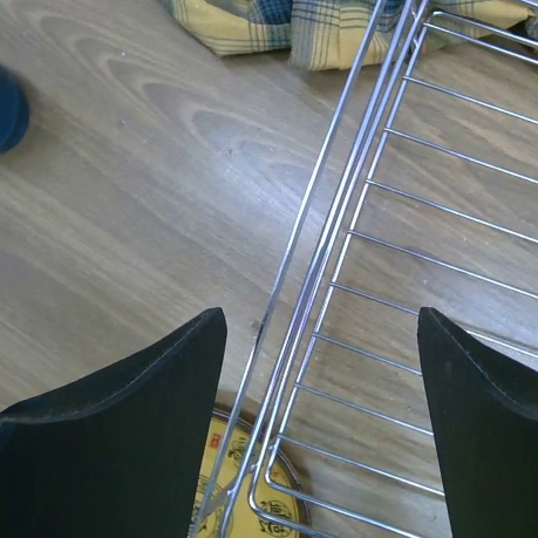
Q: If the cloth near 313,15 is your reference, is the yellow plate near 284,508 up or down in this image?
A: down
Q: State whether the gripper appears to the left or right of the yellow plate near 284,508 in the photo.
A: right
